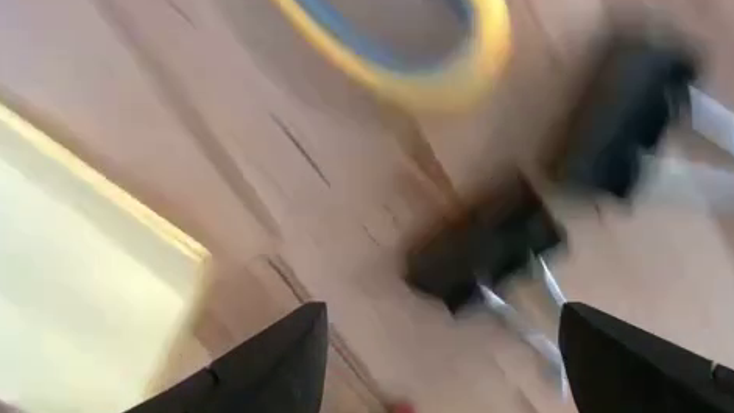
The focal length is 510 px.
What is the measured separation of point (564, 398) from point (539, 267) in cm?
3.6

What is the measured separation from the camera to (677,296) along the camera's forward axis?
10.7 centimetres

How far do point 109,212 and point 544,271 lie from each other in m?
0.116

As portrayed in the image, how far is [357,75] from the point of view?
0.370ft

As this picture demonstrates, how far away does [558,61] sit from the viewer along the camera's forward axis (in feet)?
0.334

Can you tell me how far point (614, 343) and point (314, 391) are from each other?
0.176 ft

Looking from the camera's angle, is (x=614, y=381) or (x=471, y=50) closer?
(x=614, y=381)

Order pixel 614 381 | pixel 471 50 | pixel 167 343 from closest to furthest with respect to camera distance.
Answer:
pixel 614 381 → pixel 471 50 → pixel 167 343

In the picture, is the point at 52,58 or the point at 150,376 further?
the point at 150,376

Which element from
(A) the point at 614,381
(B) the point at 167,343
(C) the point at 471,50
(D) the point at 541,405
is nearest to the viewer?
(A) the point at 614,381

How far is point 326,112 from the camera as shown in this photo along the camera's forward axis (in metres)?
0.118

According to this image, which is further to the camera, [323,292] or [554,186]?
[323,292]

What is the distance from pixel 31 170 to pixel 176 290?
2.06 inches

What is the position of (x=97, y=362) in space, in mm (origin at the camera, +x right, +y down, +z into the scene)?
(-85, 49, 162)

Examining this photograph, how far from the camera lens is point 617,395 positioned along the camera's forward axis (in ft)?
0.256

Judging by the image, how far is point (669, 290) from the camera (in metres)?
0.107

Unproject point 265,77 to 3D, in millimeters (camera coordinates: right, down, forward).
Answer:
(-23, -30, 120)

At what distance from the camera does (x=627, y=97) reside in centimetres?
9.9

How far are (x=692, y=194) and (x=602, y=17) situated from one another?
0.041 meters

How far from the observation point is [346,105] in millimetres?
117

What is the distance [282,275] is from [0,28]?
0.311ft

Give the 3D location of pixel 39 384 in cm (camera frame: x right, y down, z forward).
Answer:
(-10.9, 6.0, 17.3)

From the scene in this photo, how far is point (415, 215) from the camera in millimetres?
119
